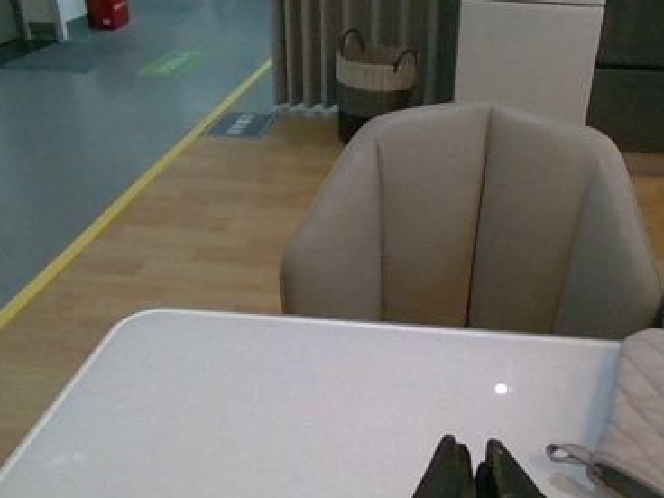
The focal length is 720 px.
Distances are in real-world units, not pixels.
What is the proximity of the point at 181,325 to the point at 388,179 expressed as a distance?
0.304 m

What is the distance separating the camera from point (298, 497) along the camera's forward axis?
55.8 cm

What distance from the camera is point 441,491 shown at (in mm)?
82

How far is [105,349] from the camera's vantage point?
74.9 cm

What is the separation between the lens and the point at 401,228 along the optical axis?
905 millimetres

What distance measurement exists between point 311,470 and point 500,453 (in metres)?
0.521

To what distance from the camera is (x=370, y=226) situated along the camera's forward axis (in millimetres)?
902

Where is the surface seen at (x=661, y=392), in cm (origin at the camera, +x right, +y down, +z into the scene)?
(29.5, 12.8, 61.2)

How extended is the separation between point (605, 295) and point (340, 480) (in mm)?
442

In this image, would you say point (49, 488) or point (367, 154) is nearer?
point (49, 488)

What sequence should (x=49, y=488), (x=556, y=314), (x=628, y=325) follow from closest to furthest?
(x=49, y=488), (x=628, y=325), (x=556, y=314)

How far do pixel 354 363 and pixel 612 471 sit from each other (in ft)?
0.918

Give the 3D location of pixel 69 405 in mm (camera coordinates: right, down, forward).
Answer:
(-237, 143, 669)

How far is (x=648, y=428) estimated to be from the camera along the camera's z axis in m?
0.565

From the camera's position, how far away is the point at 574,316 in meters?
0.878

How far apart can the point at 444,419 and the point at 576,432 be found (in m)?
0.118

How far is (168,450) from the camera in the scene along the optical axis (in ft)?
2.013

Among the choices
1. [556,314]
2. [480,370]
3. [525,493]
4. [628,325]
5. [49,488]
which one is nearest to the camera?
[525,493]

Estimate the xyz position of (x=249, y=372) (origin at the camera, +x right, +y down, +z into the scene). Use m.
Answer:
(-0.079, 0.122, 0.710)

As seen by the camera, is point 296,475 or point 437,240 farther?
point 437,240

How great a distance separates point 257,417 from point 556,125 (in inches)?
20.03

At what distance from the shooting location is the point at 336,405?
66.2 cm
